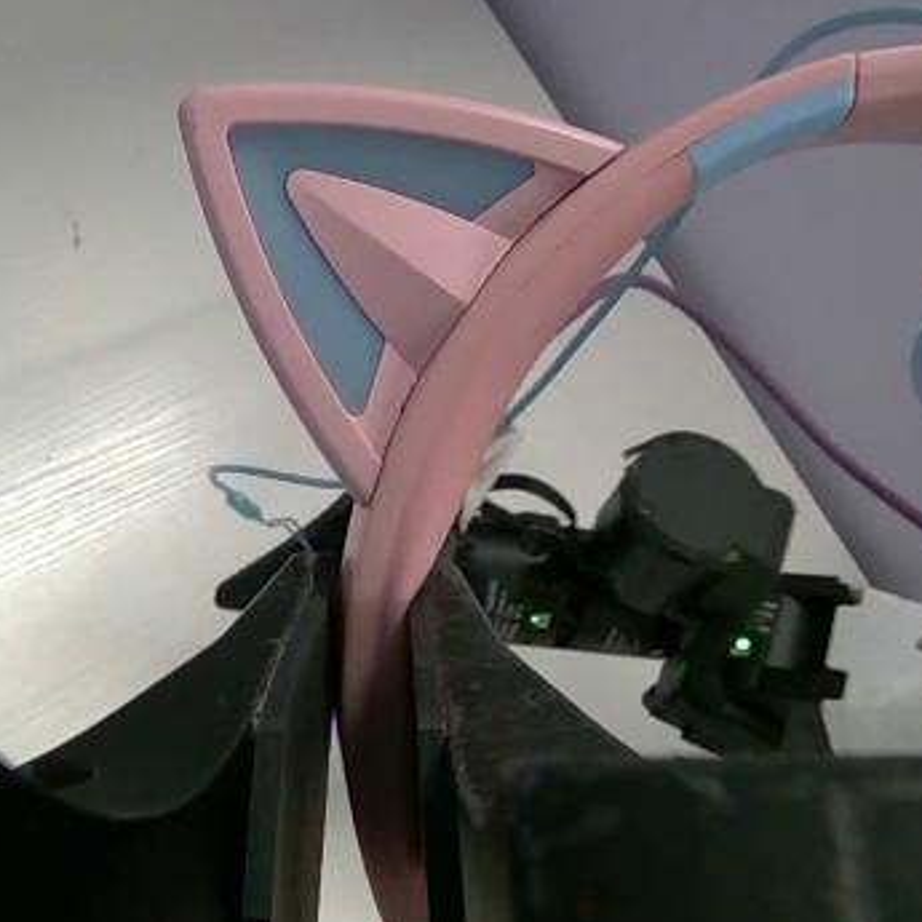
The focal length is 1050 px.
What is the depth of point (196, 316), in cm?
64.5
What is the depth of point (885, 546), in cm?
83.3
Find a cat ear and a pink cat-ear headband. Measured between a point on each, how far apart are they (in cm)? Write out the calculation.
Cat ear: pixel (362, 207), depth ≈ 12.4 cm
Pink cat-ear headband: pixel (410, 239), depth ≈ 12.4 cm
Gap in the image plane ≈ 0.7 cm
Depth gap = 12.4 − 12.4 = 0.0 cm
Total distance = √(gap in the image plane² + depth gap²) = √(0.7² + 0.0²) = 0.7 cm
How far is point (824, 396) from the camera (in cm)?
82.5
